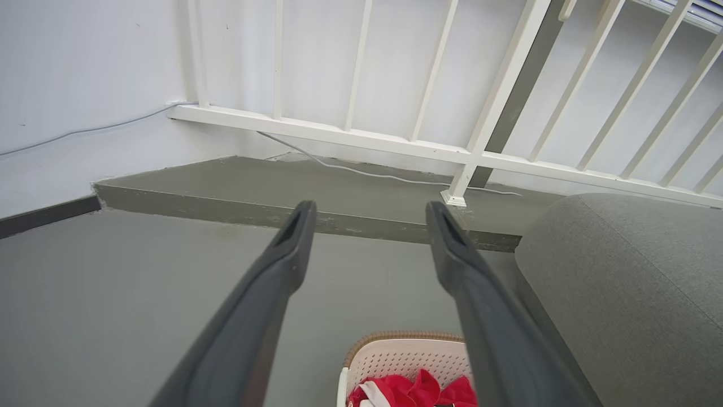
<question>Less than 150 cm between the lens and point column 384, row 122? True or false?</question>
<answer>True.</answer>
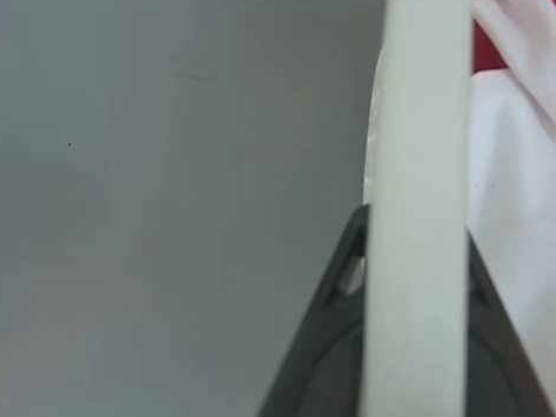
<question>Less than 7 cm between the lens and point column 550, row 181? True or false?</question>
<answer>False.</answer>
